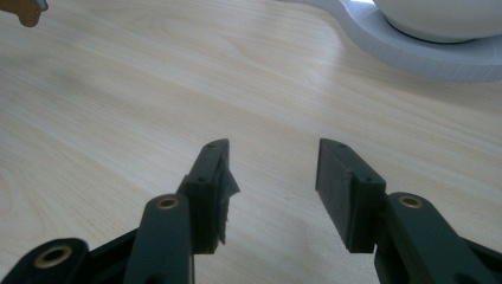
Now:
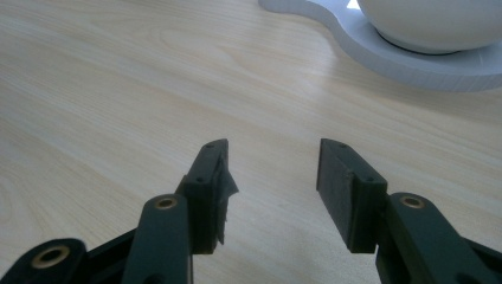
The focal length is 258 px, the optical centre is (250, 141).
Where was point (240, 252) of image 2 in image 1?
[246, 246]
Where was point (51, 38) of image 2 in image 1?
[50, 27]
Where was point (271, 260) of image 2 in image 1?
[278, 254]
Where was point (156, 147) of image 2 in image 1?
[159, 138]
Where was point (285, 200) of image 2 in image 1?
[292, 193]
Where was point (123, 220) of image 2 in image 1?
[125, 212]
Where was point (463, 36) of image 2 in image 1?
[480, 22]
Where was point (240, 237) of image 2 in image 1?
[246, 230]
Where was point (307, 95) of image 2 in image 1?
[313, 85]
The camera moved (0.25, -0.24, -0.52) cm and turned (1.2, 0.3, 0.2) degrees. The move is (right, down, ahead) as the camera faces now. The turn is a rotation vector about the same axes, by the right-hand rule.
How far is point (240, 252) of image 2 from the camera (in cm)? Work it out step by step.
Match in image 1: (246, 246)
Lens distortion: small
Corrected for the turn = (246, 246) rotated by (-1.2, -0.3, -0.2) degrees = (245, 252)
Disparity in x = 245 − 240 = 5 px, too small to triangulate
Depth by eye ≈ 14.0 cm
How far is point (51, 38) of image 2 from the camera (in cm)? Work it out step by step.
Match in image 1: (50, 27)
Lens distortion: small
Corrected for the turn = (50, 27) rotated by (-1.2, -0.3, -0.2) degrees = (49, 34)
Disparity in y = 34 − 38 = -4 px, too small to triangulate
Depth by eye ≈ 27.3 cm
